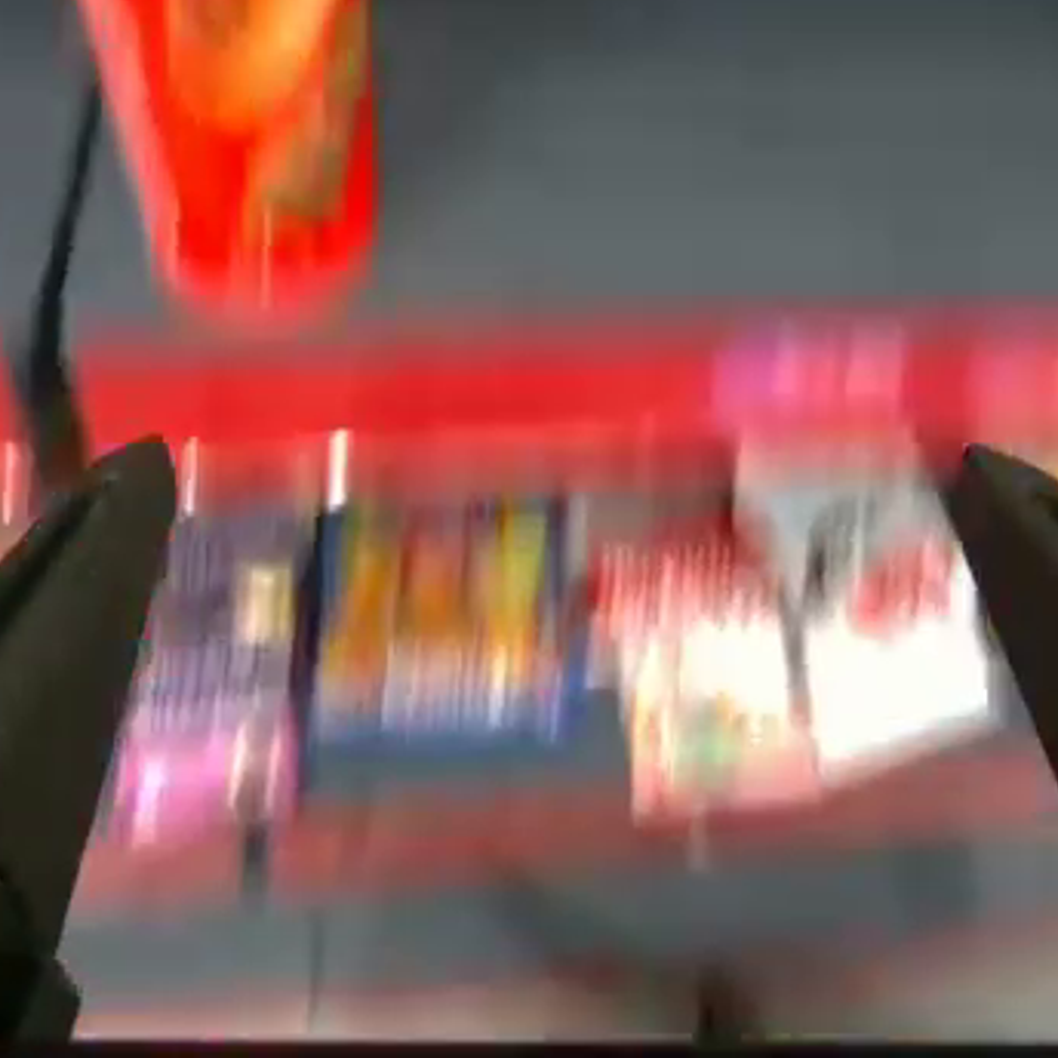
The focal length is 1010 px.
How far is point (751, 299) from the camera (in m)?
0.295
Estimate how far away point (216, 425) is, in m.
0.266
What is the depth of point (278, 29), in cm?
21.0
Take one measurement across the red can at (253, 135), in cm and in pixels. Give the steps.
True size ≈ 5.9 cm
Edge pixels: (124, 142), (373, 130)
Apparent size = √((373 − 124)² + (142 − 130)²) = 249 px
